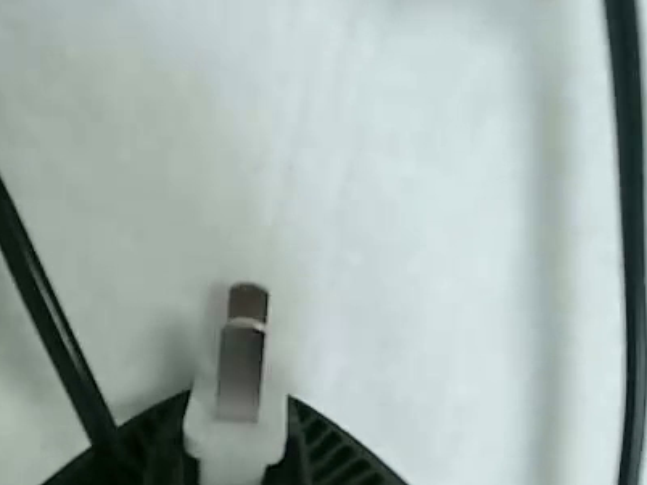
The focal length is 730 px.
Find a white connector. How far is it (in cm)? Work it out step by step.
Position in the image: (237, 413)
Edge pixels: (184, 439), (285, 439)
Size in the image = 285 - 184 = 101 px
Actual size ≈ 1.6 cm
Distance from the camera = focal length * actual size / size in the image = 730 * 1.6 / 101 = 11.6 cm
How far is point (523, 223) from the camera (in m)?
0.119
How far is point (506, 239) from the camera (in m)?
0.120
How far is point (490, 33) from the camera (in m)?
0.108
